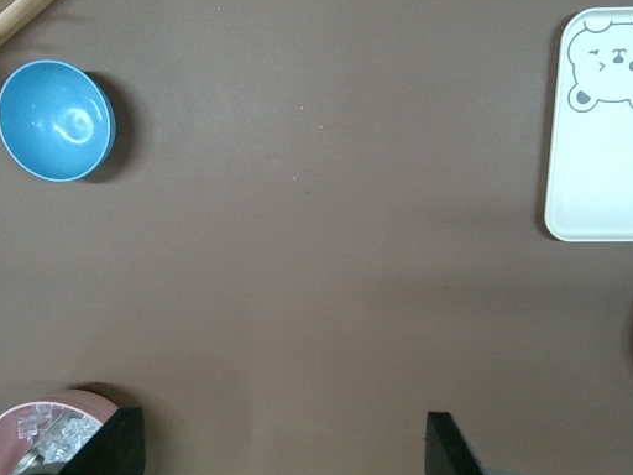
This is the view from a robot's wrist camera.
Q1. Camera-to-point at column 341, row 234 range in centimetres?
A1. 61.3 centimetres

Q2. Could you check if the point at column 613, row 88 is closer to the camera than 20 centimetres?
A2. no

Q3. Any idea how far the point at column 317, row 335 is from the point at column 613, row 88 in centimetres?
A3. 46.9 centimetres

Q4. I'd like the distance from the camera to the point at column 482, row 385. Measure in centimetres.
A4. 64.0 centimetres

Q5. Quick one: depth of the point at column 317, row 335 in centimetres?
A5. 63.9 centimetres

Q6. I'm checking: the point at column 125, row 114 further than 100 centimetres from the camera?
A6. no

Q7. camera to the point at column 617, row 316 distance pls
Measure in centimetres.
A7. 61.5 centimetres

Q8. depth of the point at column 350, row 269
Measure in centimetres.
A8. 62.1 centimetres

